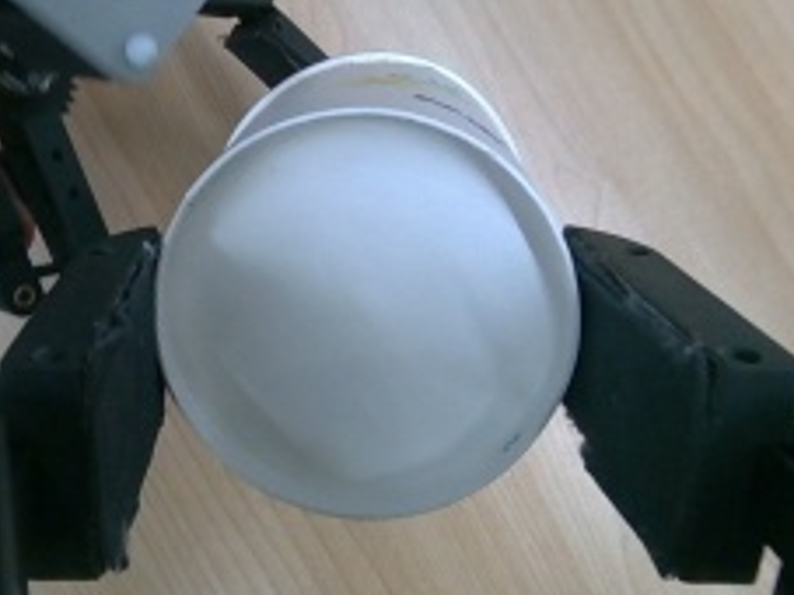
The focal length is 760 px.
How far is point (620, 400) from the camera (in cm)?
8.6
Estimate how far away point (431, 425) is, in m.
0.092
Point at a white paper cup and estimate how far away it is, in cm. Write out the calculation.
Location: (369, 306)
Edges: (180, 397), (538, 200)
Size in the image = sqrt((538 - 180)^2 + (397 - 200)^2) = 409 px
True size ≈ 4.9 cm
Distance = focal length * true size / size in the image = 760 * 4.9 / 409 = 9.1 cm
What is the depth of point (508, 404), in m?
0.091
